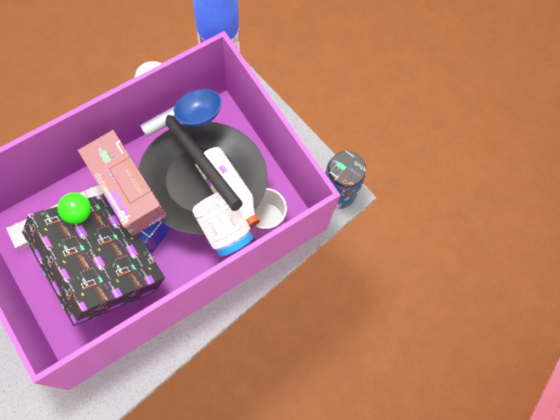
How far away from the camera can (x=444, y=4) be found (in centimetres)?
269.5

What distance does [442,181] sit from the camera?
8.047 ft

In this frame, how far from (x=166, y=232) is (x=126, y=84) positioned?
0.311m

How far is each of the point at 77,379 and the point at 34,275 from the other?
240 mm

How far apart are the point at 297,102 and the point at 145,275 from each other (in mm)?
1440

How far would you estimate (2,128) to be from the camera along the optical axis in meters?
2.443

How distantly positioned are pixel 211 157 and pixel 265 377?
1.149 m

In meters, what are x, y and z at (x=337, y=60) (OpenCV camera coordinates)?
(0.227, -0.592, 2.593)

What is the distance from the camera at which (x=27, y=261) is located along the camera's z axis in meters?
1.348

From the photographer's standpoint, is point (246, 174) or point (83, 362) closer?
point (83, 362)

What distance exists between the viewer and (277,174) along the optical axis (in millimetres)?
1429

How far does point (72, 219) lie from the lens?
1.183m

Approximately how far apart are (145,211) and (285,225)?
0.255 meters

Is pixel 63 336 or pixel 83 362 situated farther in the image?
pixel 63 336

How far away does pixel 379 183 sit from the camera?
8.003 feet

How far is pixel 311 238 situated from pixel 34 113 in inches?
59.74

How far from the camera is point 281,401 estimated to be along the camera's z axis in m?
2.187

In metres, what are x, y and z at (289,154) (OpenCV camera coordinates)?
(0.019, -0.111, 1.307)

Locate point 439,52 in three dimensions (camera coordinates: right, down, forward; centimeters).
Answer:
(63.7, -63.1, 262.4)

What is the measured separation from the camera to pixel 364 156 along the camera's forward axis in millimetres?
2470
